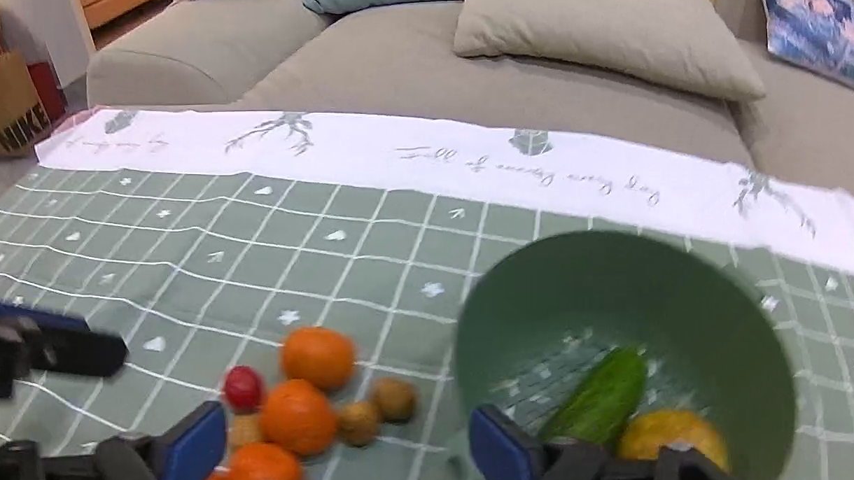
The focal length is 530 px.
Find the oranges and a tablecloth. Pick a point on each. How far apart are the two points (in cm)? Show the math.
Oranges: pixel (299, 418), depth ≈ 28.0 cm
Tablecloth: pixel (218, 250), depth ≈ 44.8 cm
Offset across the image ≈ 13.6 cm
Depth offset = 44.8 - 28.0 = 16.8 cm
Distance = √(offset across the image² + depth offset²) = √(13.6² + 16.8²) = 21.6 cm
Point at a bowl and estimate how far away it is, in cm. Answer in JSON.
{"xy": [624, 278], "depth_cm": 30.1}
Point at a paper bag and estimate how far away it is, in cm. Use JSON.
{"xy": [1, 107], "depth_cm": 152.1}
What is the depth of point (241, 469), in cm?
26.7
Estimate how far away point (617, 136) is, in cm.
52.4
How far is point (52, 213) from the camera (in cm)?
54.1
